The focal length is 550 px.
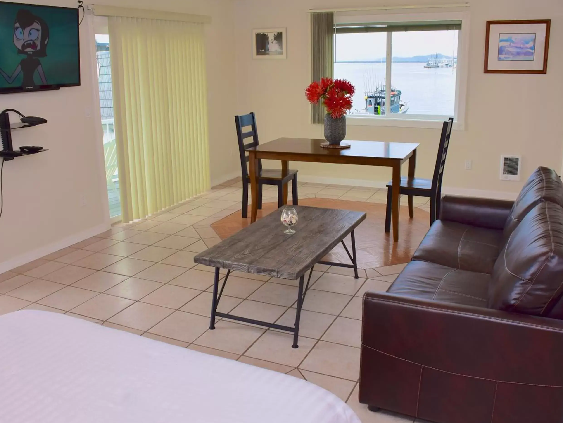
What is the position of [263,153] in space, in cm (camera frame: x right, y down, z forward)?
(-16, -53, 500)

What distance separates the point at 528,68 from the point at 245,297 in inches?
158

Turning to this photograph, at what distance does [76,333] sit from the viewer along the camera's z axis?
6.22 feet

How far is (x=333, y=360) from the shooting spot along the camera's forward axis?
114 inches

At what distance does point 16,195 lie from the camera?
4.22 meters

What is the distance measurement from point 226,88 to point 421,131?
8.14 ft

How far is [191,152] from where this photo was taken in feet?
20.5

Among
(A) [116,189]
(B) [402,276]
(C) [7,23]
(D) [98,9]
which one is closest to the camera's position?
(B) [402,276]

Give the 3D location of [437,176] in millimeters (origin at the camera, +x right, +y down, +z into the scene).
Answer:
(1317, -294, 4632)

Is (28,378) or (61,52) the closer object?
(28,378)

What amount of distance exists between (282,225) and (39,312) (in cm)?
184

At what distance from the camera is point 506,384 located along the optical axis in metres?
2.16

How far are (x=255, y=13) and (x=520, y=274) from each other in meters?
5.60

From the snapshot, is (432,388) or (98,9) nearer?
(432,388)

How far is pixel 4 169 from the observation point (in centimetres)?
410

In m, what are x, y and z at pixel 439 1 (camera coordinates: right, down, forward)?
(1.70, -2.26, 5.92)

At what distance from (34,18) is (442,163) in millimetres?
3523

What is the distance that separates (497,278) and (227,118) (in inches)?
203

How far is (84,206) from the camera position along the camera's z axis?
4916 millimetres

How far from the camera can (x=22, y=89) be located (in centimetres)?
404

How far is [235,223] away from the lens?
208 inches

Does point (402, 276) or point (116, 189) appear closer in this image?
point (402, 276)

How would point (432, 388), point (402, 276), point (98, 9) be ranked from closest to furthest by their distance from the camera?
1. point (432, 388)
2. point (402, 276)
3. point (98, 9)
